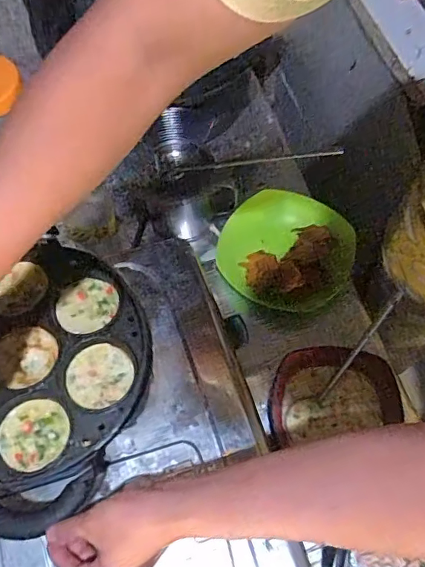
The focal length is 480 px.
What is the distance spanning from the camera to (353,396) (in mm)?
694

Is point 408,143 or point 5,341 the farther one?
point 408,143

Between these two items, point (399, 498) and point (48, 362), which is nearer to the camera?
point (399, 498)

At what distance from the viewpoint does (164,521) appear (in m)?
0.364

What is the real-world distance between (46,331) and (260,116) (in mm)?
630

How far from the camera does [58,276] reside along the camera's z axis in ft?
1.905

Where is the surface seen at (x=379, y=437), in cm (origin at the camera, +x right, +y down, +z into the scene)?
(12.7, 11.7, 35.6)

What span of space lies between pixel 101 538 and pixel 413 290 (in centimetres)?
56.5

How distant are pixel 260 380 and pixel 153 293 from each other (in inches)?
9.51

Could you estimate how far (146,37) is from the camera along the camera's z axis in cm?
32.5

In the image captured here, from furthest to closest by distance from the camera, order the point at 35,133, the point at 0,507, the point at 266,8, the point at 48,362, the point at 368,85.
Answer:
the point at 368,85
the point at 48,362
the point at 0,507
the point at 35,133
the point at 266,8

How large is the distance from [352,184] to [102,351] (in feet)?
1.713

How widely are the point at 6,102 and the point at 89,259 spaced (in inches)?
9.59

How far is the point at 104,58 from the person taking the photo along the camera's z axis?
0.329 metres

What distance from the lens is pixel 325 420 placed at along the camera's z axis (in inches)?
26.80

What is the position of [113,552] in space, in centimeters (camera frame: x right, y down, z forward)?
(-7.7, 20.8, 35.9)

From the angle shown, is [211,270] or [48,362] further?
[211,270]

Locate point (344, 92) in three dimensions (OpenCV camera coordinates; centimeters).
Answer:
(25.6, -36.7, 94.3)

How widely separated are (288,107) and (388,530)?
820mm

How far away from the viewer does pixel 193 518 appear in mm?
367

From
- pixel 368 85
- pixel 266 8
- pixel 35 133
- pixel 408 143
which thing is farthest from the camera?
pixel 368 85

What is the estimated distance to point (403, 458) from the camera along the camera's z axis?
0.333 metres

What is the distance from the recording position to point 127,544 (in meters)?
0.355
